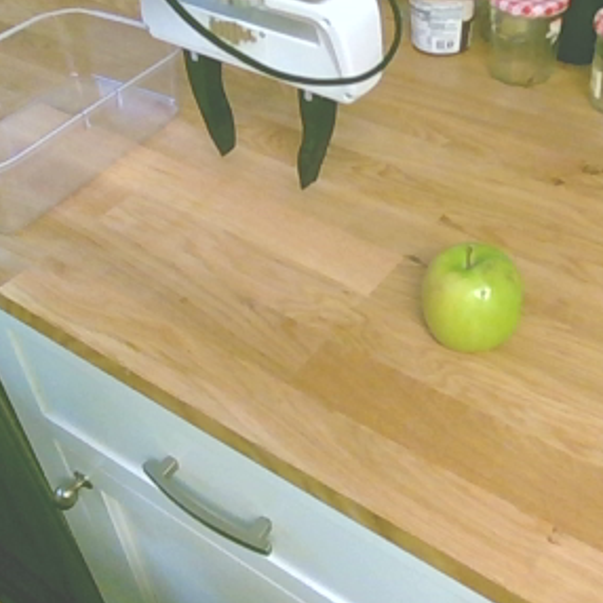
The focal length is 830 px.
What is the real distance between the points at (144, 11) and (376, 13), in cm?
19.4
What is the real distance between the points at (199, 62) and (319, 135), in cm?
11.2
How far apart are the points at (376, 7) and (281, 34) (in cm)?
6.8
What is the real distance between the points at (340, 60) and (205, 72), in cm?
14.8
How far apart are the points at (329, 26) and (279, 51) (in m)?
0.06
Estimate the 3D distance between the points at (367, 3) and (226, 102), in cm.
17.6
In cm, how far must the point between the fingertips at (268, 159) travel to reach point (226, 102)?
5.7
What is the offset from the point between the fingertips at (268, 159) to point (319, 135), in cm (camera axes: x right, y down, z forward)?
4.6, -1.4, -5.2
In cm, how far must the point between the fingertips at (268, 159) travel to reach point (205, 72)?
8.5
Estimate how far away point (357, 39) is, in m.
0.54
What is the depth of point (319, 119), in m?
0.61
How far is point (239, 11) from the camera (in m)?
0.58
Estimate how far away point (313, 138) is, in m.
0.61
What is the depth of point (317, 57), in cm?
55.9
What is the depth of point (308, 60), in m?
0.56
